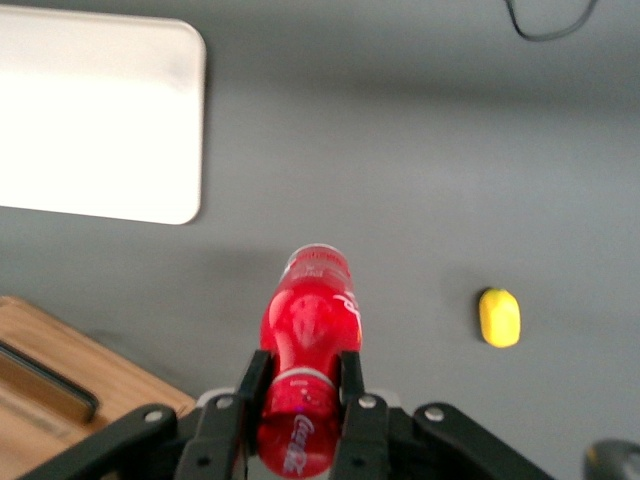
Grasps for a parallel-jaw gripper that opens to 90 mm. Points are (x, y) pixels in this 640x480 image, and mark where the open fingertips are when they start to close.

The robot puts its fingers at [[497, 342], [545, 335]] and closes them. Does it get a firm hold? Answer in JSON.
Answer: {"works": false, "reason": "finger_hits_object"}

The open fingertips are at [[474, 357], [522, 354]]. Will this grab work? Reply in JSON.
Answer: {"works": false, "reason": "misses"}

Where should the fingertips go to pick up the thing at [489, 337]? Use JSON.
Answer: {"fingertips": [[472, 317], [521, 312]]}

